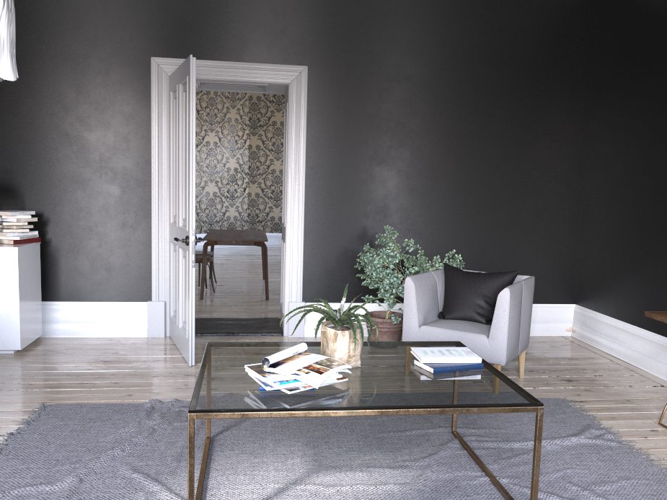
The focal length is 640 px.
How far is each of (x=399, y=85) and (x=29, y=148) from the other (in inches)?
133

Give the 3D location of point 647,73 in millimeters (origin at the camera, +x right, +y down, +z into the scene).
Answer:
(2650, -1489, 5398)

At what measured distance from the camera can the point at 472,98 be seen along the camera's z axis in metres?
6.14

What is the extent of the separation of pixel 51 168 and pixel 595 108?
5108 millimetres

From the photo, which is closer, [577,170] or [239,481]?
[239,481]

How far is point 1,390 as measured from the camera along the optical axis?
14.2 ft

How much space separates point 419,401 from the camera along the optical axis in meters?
2.62

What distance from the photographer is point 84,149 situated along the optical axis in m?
5.74

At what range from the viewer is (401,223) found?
20.3ft

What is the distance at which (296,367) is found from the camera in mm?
2698

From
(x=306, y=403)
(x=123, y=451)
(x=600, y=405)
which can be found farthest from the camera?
(x=600, y=405)

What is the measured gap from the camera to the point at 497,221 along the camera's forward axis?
6.30 meters

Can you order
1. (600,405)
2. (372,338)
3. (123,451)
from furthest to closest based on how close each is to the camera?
(372,338)
(600,405)
(123,451)

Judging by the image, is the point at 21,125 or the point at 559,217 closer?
the point at 21,125

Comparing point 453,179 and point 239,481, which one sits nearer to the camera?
point 239,481

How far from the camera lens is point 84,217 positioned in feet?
19.0

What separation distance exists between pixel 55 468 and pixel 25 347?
2.62 metres

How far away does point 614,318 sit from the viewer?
5.80 m

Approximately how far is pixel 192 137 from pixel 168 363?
70.5 inches

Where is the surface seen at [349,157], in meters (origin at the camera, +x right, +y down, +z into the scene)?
(0.15, -0.87, 6.04)

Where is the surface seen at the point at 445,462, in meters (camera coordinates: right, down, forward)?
(0.60, 1.12, 3.35)

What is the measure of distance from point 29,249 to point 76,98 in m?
1.40

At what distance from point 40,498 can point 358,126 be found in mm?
4196
